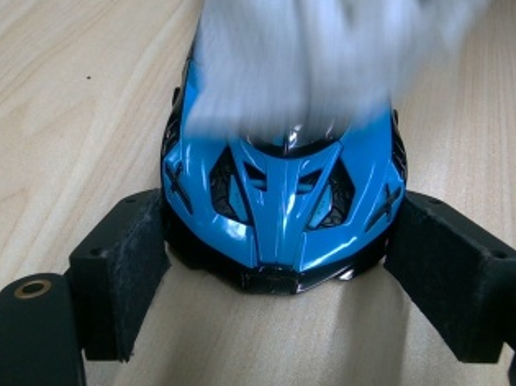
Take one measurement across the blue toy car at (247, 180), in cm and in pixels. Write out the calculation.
Physical span ~ 5.7 cm
Opposite edges: (161, 160), (393, 216)
Span in pixels = sqrt((393 - 161)**2 + (216 - 160)**2) = 239 px
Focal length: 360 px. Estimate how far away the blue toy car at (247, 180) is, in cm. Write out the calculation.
Distance = focal length * physical span / span in pixels = 360 * 5.7 / 239 = 8.6 cm
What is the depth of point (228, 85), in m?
0.086
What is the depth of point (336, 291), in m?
0.103
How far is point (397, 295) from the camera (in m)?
0.103
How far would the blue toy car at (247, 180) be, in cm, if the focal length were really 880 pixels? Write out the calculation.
Distance = focal length * physical span / span in pixels = 880 * 5.7 / 239 = 21.0 cm
